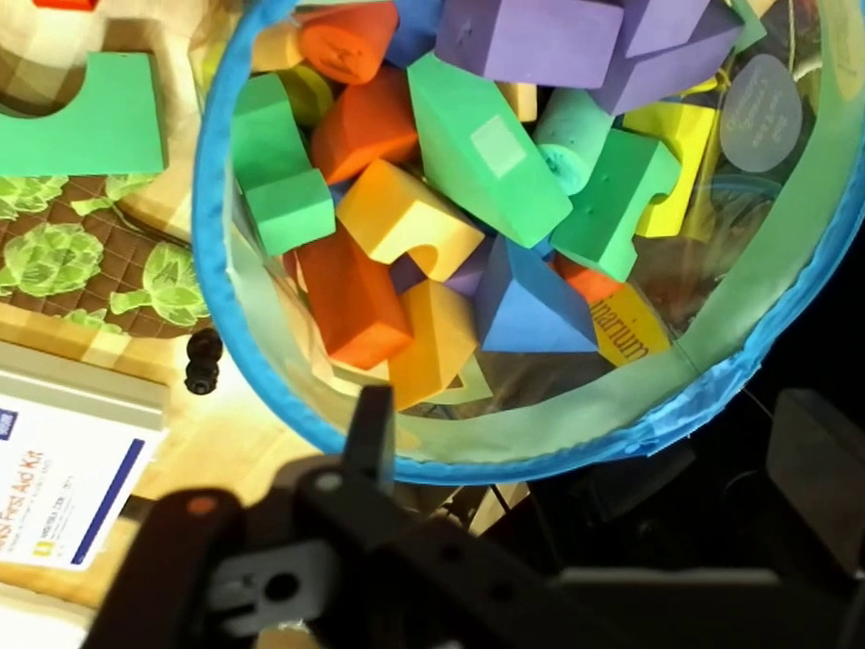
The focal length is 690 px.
Splitting the image down the middle and listing items per half, on which half's list, left or right, does the small green block at [292, 210] not appear?
Right.
If the robot grabbed at the view's centre and missed the small green block at [292, 210], which way should the next attempt move, right or left?
Left.
